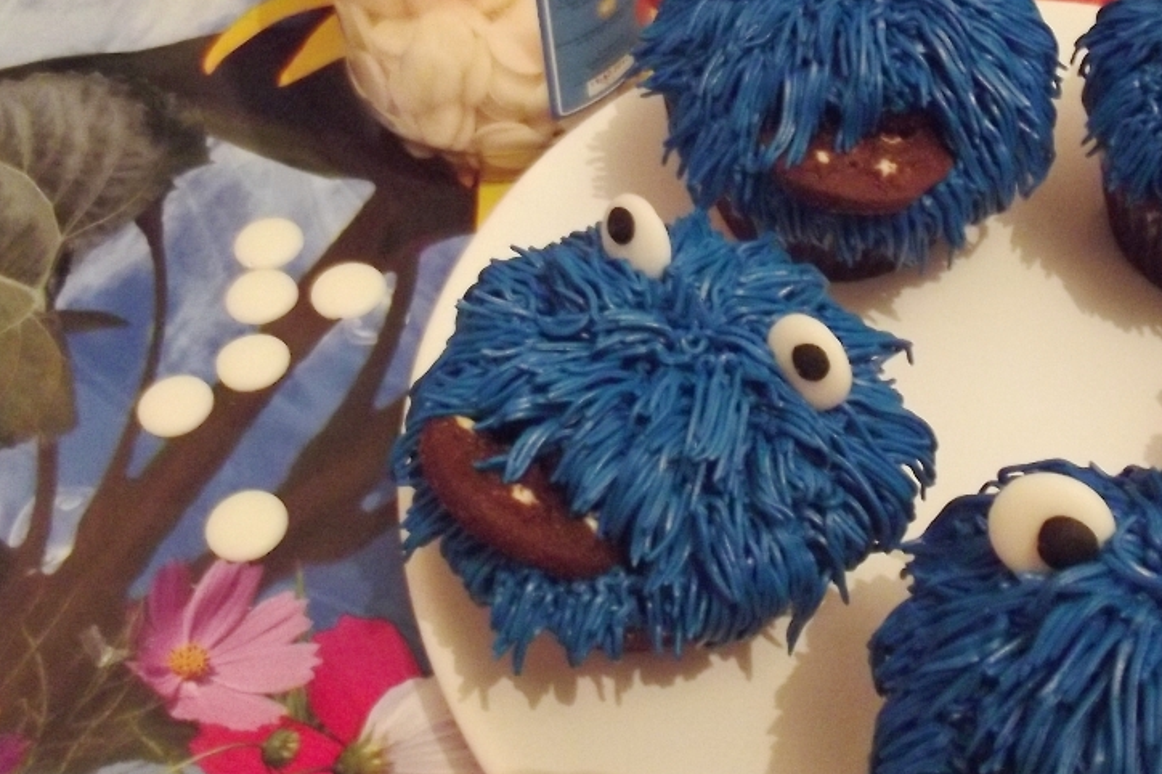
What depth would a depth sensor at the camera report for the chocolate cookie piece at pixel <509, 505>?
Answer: Around 9.6 inches
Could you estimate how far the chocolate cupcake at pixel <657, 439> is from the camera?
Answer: Around 9.7 inches
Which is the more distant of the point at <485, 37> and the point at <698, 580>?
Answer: The point at <485, 37>
